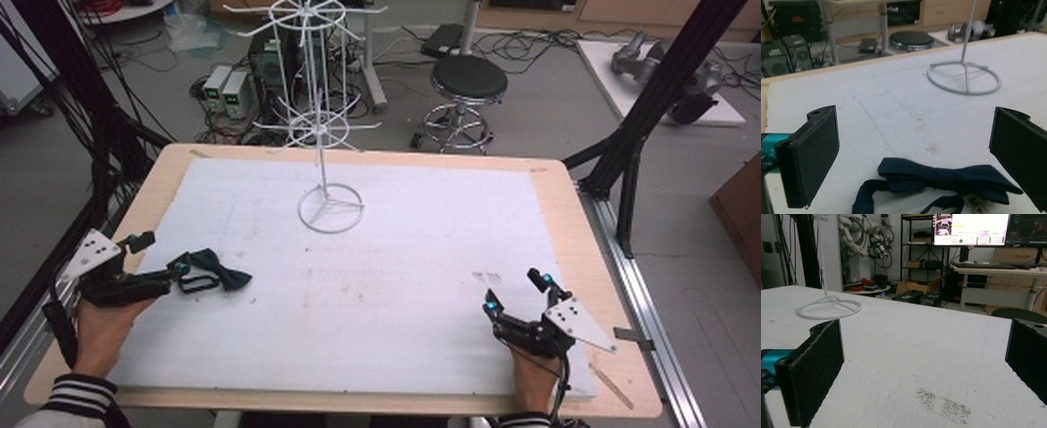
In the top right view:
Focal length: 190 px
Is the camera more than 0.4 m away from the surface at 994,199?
Nope.
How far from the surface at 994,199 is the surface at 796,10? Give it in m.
About 2.770 m.
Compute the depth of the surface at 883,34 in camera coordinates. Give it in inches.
About 79.8 in.
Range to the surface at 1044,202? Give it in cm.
About 6.8 cm.
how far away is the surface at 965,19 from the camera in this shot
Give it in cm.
About 322.6 cm.
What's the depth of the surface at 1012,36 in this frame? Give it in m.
About 0.704 m.
